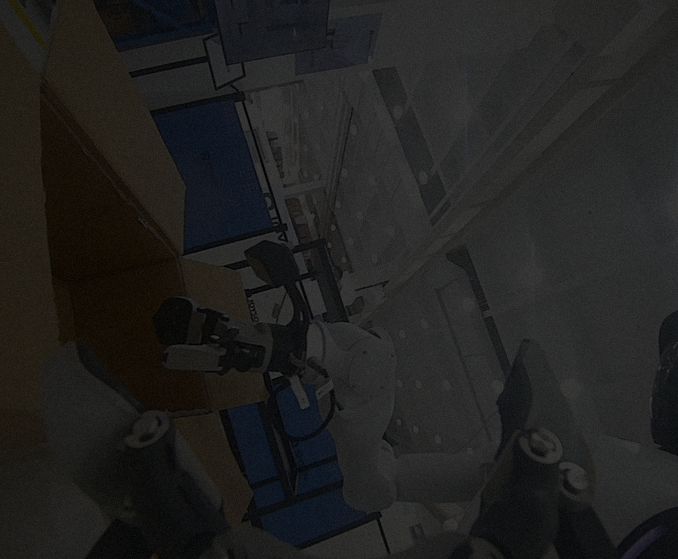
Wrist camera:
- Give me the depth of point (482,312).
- Roughly 6.09 m
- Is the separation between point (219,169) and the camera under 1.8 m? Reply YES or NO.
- NO
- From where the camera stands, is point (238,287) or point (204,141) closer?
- Point (238,287)
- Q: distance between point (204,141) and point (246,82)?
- Roughly 0.68 m
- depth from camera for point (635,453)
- Roughly 0.37 m
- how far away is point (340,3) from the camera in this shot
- Roughly 3.25 m
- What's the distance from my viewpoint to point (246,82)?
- Roughly 3.57 m
